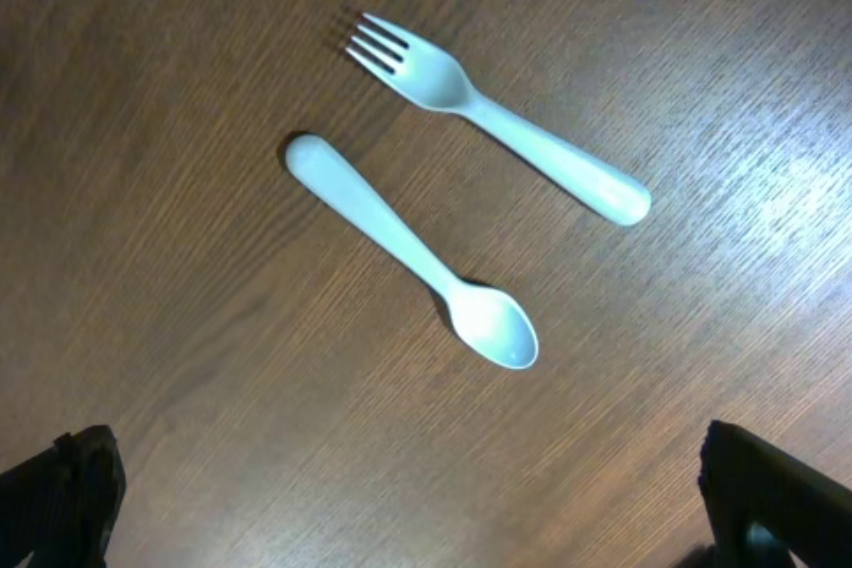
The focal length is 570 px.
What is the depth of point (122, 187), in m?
0.27
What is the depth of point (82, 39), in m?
0.25
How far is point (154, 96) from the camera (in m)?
0.26
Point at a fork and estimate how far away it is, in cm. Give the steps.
Location: (420, 71)
Edge pixels: (357, 29), (640, 218)
Apparent span = √((640 - 357)² + (218 - 29)²) = 340 px
Real span ≈ 15.9 cm
Depth = focal length · real span / apparent span = 570 · 15.9 / 340 = 26.7 cm
